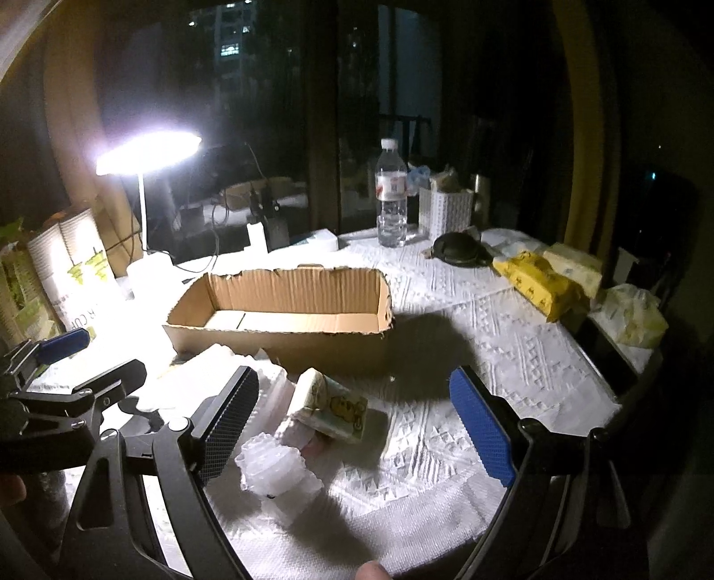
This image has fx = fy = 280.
Question: The spot at pixel <477, 247> — depth? [cm]
Answer: 47.8 centimetres

Question: Checking: how far is the spot at pixel <192, 363> from my camera right now? [cm]
Answer: 22.8 centimetres

Question: Which is the closer of the two, the spot at pixel <124, 245> or the spot at pixel <305, 399>?
Answer: the spot at pixel <305, 399>

Question: Can you tell if the spot at pixel <286, 414> is closer to the camera than the spot at pixel <420, 356>? Write 1 for yes and 0 for no.
Answer: 1

Question: Straight-line distance, the spot at pixel <484, 477> to the spot at pixel <124, 245>? [cm]
Answer: 72.2 centimetres

Question: Where along the depth axis is the spot at pixel <484, 477>, counting from the camera? [cm]
Answer: 17.8 centimetres

Question: What's the distance between the spot at pixel <192, 363> and the spot at pixel <305, 399>? [cm]
Answer: 12.1 centimetres

